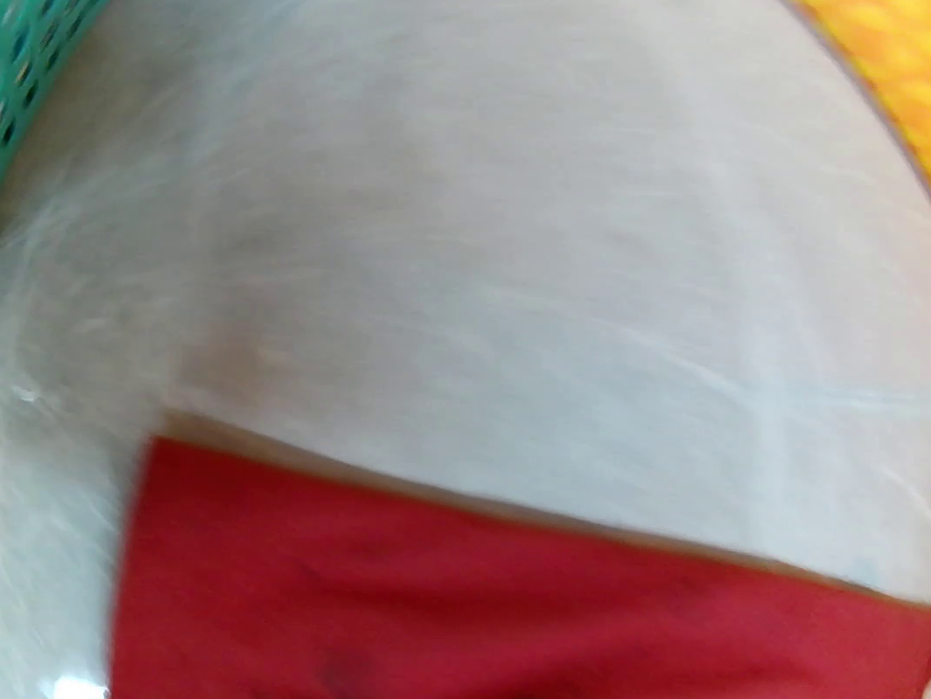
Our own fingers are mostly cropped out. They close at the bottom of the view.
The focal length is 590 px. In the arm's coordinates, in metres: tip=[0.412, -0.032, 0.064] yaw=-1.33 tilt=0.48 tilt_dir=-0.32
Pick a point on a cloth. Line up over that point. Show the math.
Cloth: pixel (274, 595)
Going straight down, the gripper lands at: (300, 591)
Offset right in the image ≈ -0.007 m
Offset up in the image ≈ -0.001 m
Image right, in the arm's axes = (cos(yaw), sin(yaw)) = (cos(-1.33), sin(-1.33)) = (0.238, -0.971)
Image up, in the arm's axes = (-sin(yaw), cos(yaw)) = (0.971, 0.238)
Move = offset right × image right + offset up × image up = -0.007 × (0.238, -0.971) + (-0.001) × (0.971, 0.238) = (-0.003, 0.007) m
New position = tip + move = (0.412, -0.032) + (-0.003, 0.007) = (0.409, -0.025) m
Length of the move = √((-0.003)² + 0.007²) = 0.008 m
Lined up to begin with (within 0.02 m)? 0.008 < 0.02, so yes
